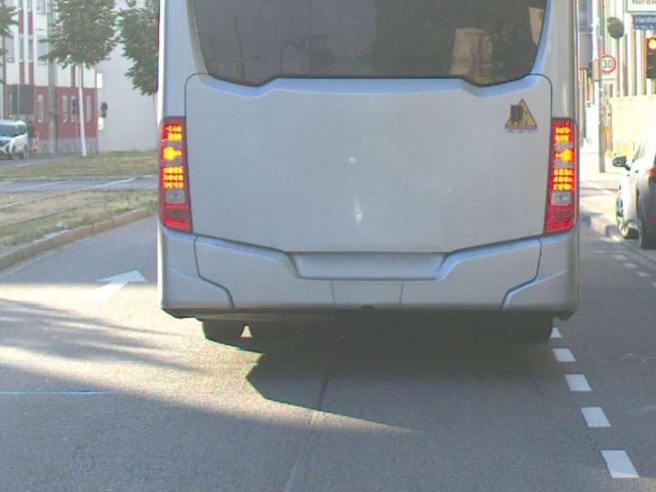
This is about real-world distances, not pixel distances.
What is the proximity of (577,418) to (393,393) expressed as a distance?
1602 millimetres

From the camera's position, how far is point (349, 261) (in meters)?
16.2

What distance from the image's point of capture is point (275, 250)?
16.2 metres

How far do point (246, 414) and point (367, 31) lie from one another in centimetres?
248

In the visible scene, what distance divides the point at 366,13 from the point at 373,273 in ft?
4.94

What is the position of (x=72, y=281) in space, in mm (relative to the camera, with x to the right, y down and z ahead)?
(-2481, 342, 26961)

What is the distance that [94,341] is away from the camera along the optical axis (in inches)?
775

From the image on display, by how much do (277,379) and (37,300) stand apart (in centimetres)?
760

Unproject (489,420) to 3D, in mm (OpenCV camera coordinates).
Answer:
(852, 914, 14634)

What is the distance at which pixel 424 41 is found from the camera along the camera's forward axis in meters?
16.1

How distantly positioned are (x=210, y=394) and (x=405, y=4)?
8.26 feet

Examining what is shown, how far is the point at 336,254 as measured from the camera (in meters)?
16.1

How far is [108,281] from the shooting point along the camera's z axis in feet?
88.7

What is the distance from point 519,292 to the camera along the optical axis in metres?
16.1

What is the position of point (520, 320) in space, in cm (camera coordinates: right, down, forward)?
(115, 44, 1651)

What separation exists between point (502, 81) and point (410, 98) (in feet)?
1.80

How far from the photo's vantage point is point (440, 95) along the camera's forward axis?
1605cm

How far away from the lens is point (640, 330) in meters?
20.9
